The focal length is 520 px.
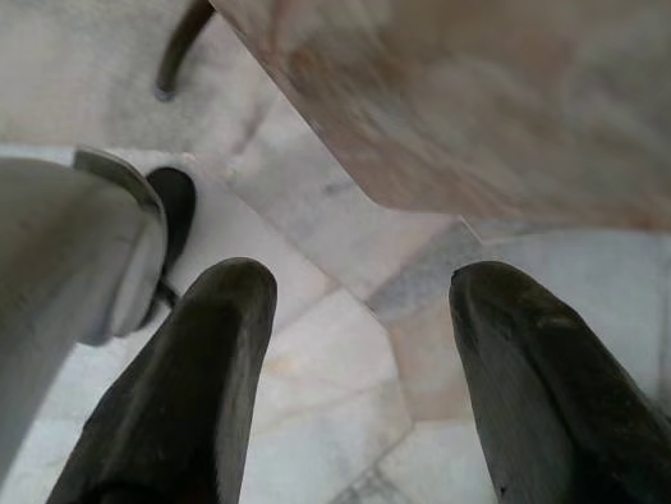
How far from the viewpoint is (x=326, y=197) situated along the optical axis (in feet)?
2.02

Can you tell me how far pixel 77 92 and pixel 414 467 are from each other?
2.079 feet

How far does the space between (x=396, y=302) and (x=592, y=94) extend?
53.8 cm

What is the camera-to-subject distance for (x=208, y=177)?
0.58m

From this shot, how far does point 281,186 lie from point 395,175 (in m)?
0.32

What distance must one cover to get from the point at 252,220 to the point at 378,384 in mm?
273

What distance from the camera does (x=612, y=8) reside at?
10.7 centimetres

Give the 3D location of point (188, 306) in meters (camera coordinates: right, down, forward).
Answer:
(-0.022, 0.008, 0.075)

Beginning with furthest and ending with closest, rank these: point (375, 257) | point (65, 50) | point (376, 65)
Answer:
point (375, 257) > point (65, 50) > point (376, 65)

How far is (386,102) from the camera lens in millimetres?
232

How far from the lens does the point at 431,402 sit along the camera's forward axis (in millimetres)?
697

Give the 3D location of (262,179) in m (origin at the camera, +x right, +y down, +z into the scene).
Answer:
(-0.087, -0.085, 0.596)

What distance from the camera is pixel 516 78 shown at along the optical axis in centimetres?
15.3

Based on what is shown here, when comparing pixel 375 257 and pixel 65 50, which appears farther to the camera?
pixel 375 257

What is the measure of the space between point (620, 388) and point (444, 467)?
2.377 feet

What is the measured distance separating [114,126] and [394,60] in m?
0.45

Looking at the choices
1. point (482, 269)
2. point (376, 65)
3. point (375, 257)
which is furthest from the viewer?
point (375, 257)

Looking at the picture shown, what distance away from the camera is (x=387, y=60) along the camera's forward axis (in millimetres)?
199

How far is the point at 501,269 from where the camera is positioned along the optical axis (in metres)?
0.10

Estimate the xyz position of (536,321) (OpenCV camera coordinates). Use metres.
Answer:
(0.029, 0.010, 0.075)

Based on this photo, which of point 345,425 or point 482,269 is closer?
point 482,269

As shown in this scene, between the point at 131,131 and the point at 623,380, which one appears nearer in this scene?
the point at 623,380

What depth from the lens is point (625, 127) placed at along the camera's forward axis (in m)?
0.14
